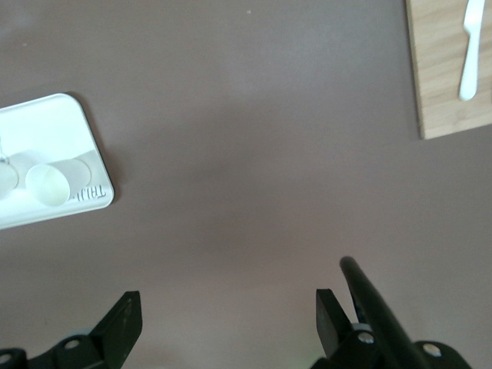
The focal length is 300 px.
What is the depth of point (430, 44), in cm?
44.2
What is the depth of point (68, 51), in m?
0.497
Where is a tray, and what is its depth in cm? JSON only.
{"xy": [38, 124], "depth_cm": 54.0}
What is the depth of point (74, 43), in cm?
49.2
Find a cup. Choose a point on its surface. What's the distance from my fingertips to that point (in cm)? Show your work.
Where the fingertips would meet: at (228, 294), depth: about 16.4 cm
Cup: at (48, 184), depth: about 50.3 cm
Forward = object depth - fingertip depth = 50.3 - 16.4 = 33.9 cm
Right of the fingertips: about -33.0 cm
Down from the fingertips: about -6.1 cm
Straight-line distance = sqrt(forward^2 + right^2 + down^2) = sqrt(33.9^2 + (-33.0)^2 + (-6.1)^2) = 47.7 cm
